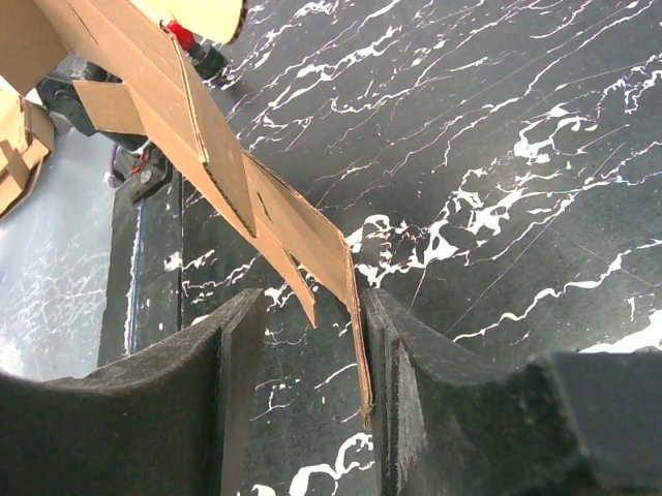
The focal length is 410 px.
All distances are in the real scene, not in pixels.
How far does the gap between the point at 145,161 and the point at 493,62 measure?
43.0 cm

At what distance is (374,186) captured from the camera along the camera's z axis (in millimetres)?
311

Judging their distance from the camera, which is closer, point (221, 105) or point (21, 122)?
point (221, 105)

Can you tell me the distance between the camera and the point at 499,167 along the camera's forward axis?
260 mm

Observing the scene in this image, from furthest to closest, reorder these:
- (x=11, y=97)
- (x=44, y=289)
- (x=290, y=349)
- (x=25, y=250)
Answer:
(x=11, y=97) > (x=25, y=250) > (x=44, y=289) > (x=290, y=349)

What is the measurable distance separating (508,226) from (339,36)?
0.927ft

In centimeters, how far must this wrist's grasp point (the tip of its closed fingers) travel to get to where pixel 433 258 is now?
13.4

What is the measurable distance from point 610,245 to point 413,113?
0.17 meters

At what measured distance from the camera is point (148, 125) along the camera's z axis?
0.981ft

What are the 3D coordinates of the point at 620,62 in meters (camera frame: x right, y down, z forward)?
(0.175, -0.115, 0.244)

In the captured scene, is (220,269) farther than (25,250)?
No

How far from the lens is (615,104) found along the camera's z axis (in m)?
0.23

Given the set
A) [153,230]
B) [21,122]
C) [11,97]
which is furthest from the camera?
[11,97]

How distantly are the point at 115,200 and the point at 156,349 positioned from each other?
1.747 feet

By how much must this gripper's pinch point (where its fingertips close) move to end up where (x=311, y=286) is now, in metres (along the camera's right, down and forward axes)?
(-0.007, 0.009, 0.156)

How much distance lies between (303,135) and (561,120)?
0.705ft

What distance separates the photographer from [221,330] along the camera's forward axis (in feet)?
0.33

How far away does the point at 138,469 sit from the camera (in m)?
0.06

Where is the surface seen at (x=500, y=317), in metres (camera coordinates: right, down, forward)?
(0.094, 0.037, 0.225)

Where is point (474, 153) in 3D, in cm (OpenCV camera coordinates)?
(9.6, -6.7, 27.4)

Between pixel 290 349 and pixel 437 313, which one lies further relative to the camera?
pixel 290 349

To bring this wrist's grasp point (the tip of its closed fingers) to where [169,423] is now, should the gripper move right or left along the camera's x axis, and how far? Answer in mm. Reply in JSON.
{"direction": "left", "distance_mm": 18}

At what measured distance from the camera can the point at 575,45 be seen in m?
0.26

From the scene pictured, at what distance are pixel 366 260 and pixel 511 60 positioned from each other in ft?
0.58

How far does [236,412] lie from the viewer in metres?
0.11

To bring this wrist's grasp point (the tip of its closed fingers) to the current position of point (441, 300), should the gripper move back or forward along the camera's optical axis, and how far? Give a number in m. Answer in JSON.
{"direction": "forward", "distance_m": 0.098}

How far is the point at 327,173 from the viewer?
0.34m
